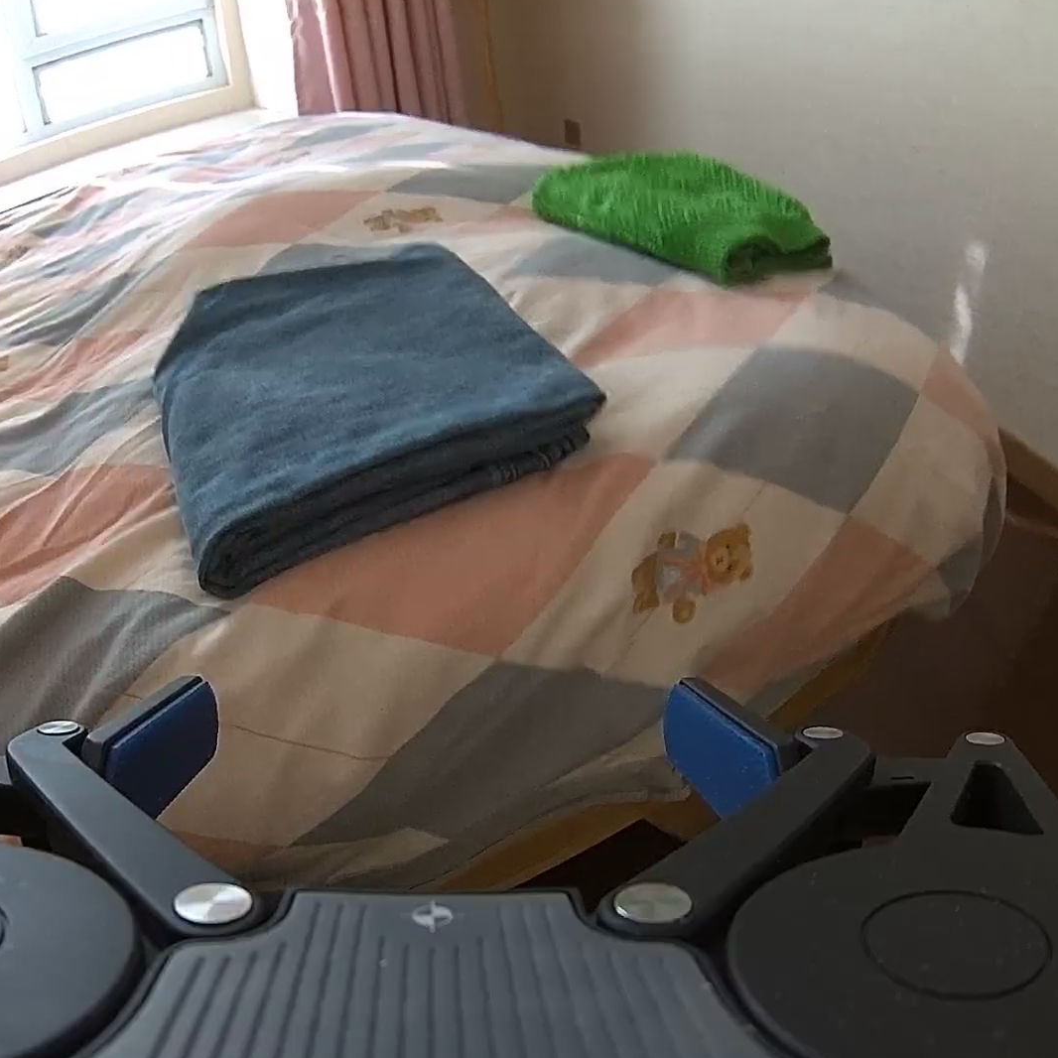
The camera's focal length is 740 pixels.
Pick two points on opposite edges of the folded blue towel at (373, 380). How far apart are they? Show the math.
Real size ≈ 23.4 cm
Edges: (169, 465), (522, 319)
Apparent size = √((522 − 169)² + (465 − 319)²) = 382 px
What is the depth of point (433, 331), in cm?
46.2
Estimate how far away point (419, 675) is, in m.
0.346
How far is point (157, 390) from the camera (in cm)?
49.7
